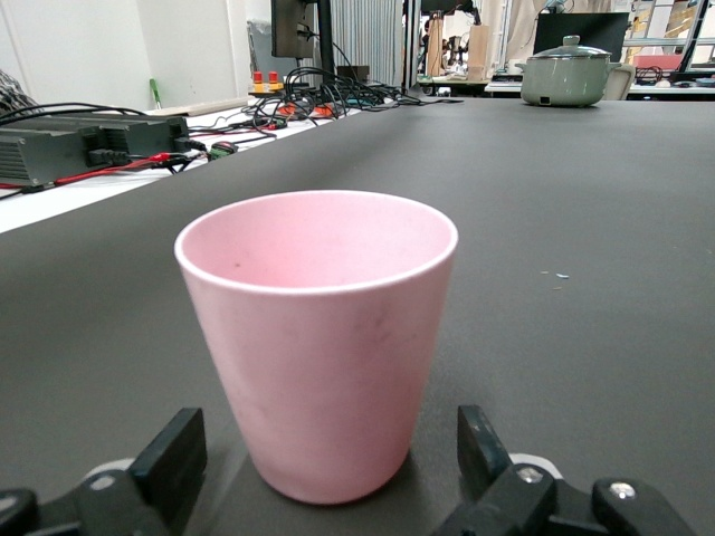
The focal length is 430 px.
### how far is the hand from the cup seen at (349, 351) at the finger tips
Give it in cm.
Around 8.2 centimeters to the cup seen at (349, 351).

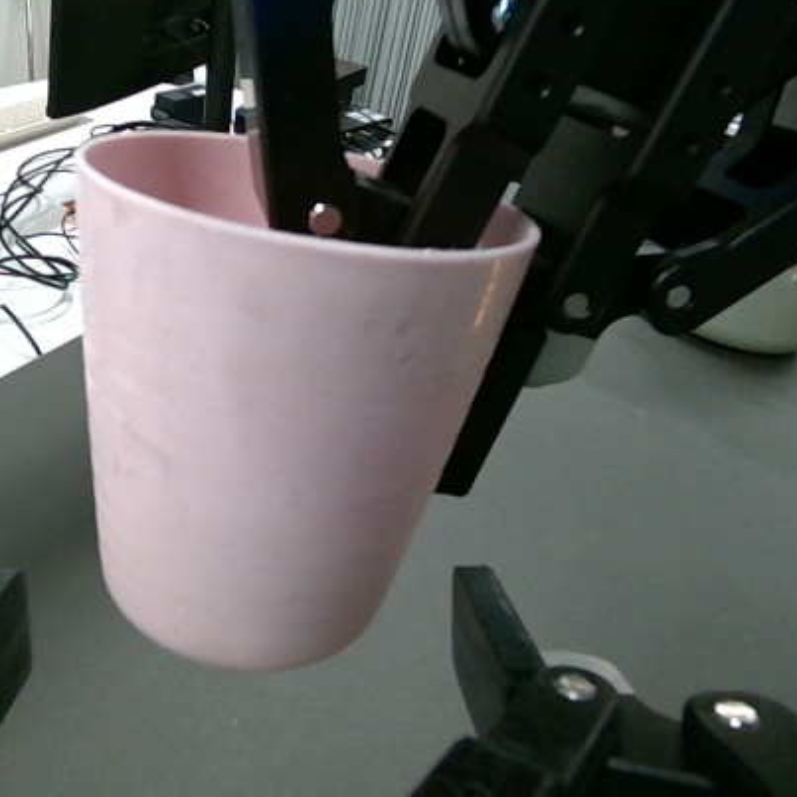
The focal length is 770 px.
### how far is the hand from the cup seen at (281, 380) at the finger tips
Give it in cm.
Around 6.6 centimeters to the cup seen at (281, 380).

